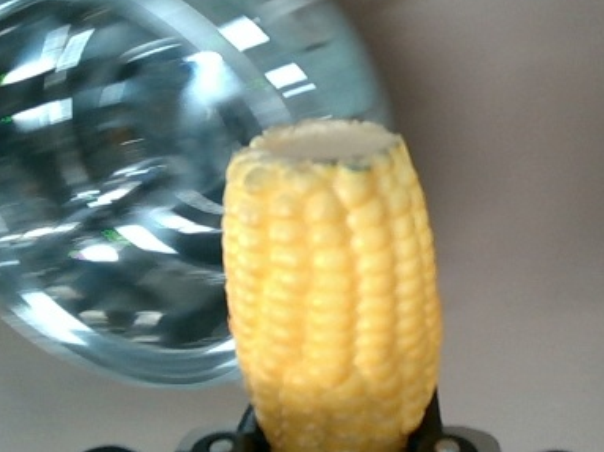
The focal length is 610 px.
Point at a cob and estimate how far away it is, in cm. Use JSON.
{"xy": [331, 288], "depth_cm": 10.8}
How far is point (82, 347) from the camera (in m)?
0.36
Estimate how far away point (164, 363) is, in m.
0.34
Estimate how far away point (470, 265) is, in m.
0.42
